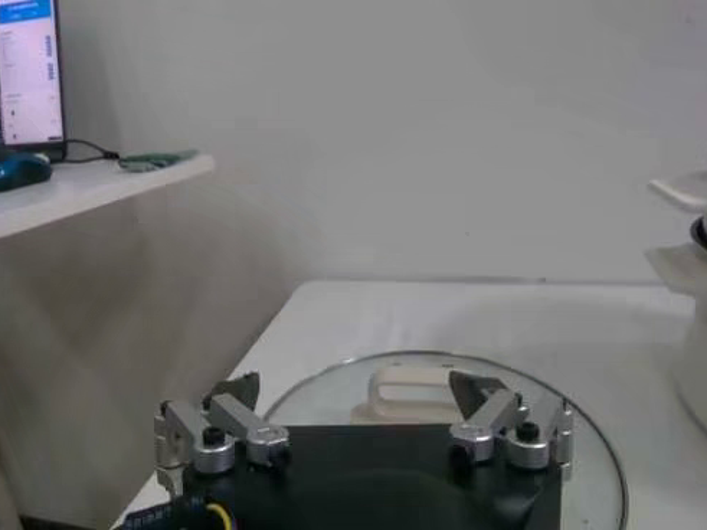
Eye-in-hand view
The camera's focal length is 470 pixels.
Say the depth of the surface at [514, 375]. Measure in inches. Answer: 18.7 inches.
What's the distance between the surface at [467, 290] and the surface at [653, 234] in inches? Answer: 9.9 inches.
I'd like the distance from the camera to the surface at [653, 234]. Measure in inches. Answer: 25.3 inches.
Work out how far the surface at [320, 94] is from the camera's viewpoint. Measure in inches. Answer: 26.4 inches.
What depth does the camera see the surface at [467, 290] at in inches? Answer: 26.8 inches.
